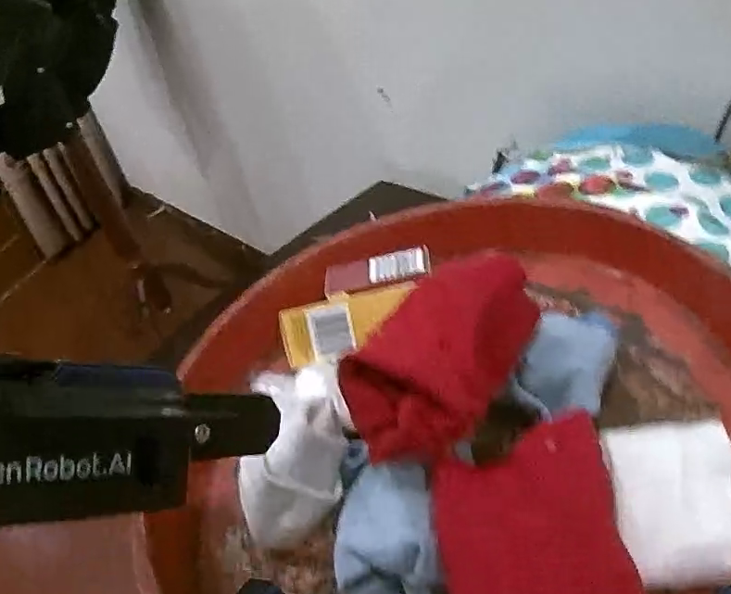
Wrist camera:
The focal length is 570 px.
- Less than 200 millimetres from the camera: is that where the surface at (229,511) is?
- nope
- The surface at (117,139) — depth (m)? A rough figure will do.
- Maybe 2.23 metres.
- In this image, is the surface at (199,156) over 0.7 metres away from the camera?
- yep
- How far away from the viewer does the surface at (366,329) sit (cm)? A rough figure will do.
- Roughly 29 centimetres from the viewpoint.
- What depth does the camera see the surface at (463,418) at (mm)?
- The depth is 192 millimetres.
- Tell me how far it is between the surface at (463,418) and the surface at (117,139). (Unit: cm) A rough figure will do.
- Close to 244 centimetres.
